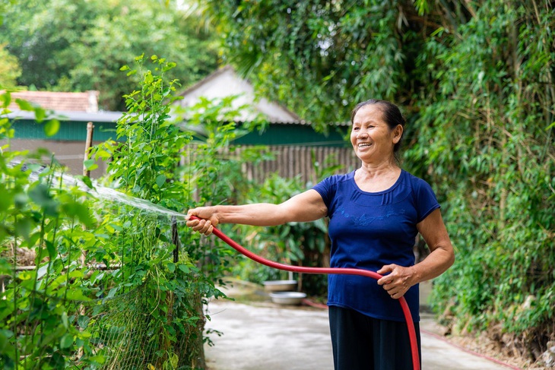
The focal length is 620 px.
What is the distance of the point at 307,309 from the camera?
7.05 meters

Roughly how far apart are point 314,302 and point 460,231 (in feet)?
8.33

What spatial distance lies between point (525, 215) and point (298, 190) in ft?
12.0

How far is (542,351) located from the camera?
433 cm

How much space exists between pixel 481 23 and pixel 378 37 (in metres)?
1.32

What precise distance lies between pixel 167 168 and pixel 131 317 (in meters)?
0.88

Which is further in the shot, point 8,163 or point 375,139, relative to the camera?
point 375,139

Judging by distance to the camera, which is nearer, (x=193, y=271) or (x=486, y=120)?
(x=193, y=271)

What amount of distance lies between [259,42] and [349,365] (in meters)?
5.87

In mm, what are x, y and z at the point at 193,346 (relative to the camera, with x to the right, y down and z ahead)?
(-442, 852, 3260)

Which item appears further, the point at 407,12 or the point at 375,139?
the point at 407,12

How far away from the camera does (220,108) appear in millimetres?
4875

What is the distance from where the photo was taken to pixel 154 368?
274cm

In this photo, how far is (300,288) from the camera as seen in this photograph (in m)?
7.70

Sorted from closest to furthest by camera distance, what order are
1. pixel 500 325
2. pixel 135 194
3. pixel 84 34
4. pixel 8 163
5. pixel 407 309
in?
pixel 8 163 < pixel 407 309 < pixel 135 194 < pixel 500 325 < pixel 84 34

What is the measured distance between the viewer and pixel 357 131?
2496 millimetres

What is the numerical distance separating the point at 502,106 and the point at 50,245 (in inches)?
161

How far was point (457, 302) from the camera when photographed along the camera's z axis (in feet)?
18.3

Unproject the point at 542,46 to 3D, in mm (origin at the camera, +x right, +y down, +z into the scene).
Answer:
(1750, -914, 4094)

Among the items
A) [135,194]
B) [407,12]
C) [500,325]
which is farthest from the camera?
[407,12]

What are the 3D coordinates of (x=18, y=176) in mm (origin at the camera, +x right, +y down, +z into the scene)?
(-629, -20, 1505)

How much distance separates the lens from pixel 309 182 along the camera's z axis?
8.38 metres

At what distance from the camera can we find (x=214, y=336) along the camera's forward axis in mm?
5469
